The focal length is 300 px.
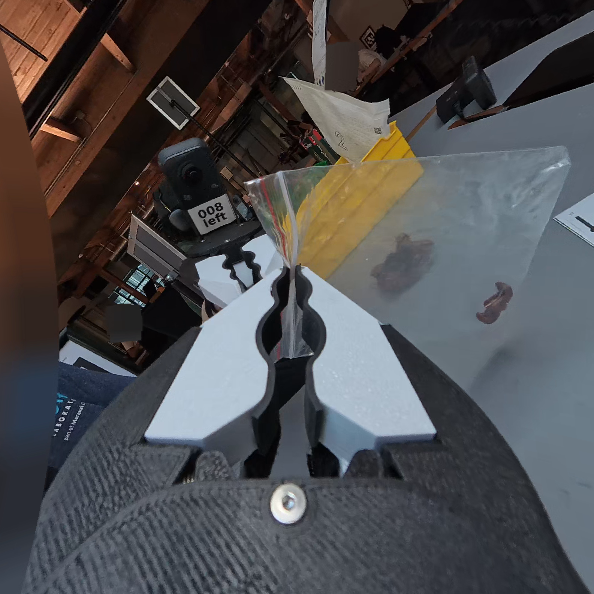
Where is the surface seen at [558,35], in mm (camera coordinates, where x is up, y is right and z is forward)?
(404, 403, 464)

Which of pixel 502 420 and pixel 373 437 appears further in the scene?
pixel 502 420

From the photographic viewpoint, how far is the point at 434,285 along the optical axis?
0.166 m

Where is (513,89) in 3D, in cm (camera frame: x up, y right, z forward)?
(32.6, 33.9, 47.2)

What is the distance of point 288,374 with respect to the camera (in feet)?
1.358

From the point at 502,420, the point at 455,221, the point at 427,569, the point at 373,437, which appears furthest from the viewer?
the point at 502,420

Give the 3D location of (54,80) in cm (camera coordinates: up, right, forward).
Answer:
(216.7, -241.8, 295.8)

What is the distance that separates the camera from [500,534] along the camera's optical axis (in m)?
0.051

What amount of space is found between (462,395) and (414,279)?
0.097 meters

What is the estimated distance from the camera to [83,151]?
4.396m

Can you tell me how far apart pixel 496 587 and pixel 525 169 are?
0.164 meters

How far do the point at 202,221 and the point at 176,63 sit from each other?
5442 mm

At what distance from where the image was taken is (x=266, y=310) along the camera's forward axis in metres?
0.103

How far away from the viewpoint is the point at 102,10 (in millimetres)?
2872

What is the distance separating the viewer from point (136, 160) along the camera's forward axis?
4.661 m

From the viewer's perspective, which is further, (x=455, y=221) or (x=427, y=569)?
(x=455, y=221)

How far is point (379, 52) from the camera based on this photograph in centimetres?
377.8

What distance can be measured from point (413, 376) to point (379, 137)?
51.6 cm

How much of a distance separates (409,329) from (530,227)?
0.079m

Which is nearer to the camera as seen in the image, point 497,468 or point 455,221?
point 497,468

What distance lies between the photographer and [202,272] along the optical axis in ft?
0.734

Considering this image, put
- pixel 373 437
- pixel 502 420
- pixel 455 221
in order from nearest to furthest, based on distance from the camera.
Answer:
1. pixel 373 437
2. pixel 455 221
3. pixel 502 420

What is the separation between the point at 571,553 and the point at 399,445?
0.509ft
